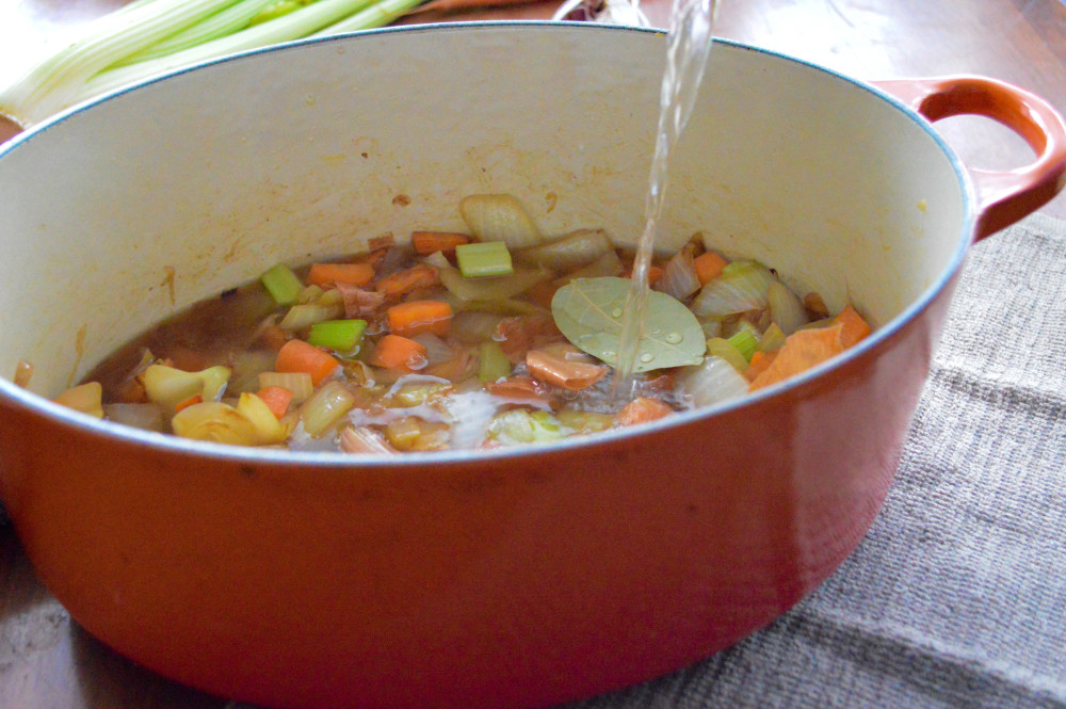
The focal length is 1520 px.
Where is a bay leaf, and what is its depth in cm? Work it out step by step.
Position in the image: (606, 317)
Edge pixels: (551, 301), (706, 348)
Apparent size = sqrt((706 - 551)^2 + (348 - 301)^2) = 162 px
Actual size: about 5.3 cm
Depth = focal length * actual size / apparent size = 1520 * 5.3 / 162 = 49.7 cm
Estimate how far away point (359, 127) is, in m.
0.522
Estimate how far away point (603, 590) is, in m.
0.353
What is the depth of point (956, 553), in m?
0.426
